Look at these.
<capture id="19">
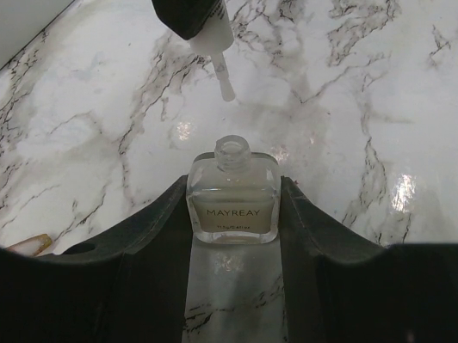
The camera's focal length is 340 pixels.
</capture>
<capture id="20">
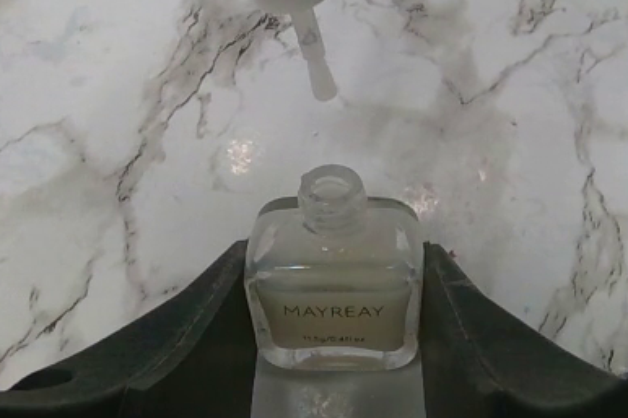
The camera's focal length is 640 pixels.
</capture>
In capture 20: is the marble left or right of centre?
Right.
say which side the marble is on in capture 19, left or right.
Right.
